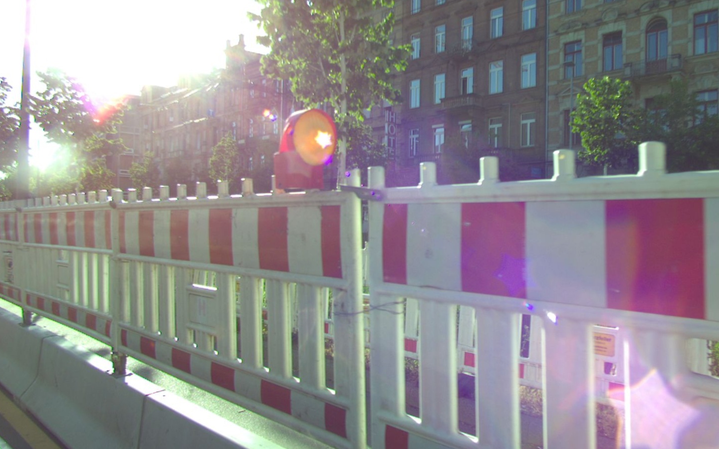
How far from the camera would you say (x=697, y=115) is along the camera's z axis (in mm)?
20131

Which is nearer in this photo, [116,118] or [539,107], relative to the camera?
[116,118]

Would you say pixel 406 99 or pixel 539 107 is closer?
pixel 406 99

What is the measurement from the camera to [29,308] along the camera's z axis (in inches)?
333

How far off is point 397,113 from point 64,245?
3530 cm

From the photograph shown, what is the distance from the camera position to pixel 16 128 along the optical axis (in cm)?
2015

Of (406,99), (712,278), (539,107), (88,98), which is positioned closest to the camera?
(406,99)

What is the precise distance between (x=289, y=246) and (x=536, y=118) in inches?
674

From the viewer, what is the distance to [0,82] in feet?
66.4

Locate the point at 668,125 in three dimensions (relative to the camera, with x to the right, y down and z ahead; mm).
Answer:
(13323, -4134, 20392)

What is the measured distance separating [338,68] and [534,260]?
12194 mm

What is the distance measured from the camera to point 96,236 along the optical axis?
3.58 meters

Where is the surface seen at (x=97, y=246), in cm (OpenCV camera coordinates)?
(-177, 14, 353)

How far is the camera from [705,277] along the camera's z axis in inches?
417

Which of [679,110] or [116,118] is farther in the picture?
[679,110]

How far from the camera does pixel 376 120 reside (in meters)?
39.7

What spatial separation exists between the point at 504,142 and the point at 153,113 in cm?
5429

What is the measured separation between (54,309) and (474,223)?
1097 inches

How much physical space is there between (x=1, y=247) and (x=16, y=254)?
572mm

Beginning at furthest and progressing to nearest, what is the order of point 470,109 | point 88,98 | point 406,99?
point 470,109
point 88,98
point 406,99

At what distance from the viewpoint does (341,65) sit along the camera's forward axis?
67.4 inches

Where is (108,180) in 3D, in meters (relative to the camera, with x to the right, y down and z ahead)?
(-20.48, -3.56, 42.47)

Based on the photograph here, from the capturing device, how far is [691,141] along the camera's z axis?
19.2 meters
